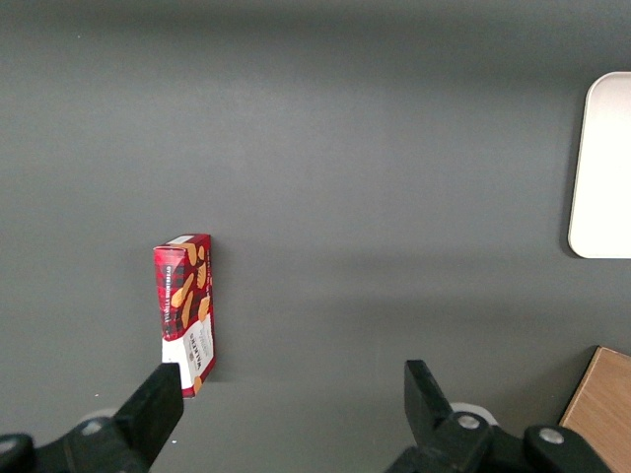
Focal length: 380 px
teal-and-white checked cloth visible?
nope
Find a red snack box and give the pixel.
(184, 310)
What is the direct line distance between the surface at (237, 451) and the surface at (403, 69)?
619 mm or so.
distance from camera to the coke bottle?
No coke bottle in view, so I can't say.
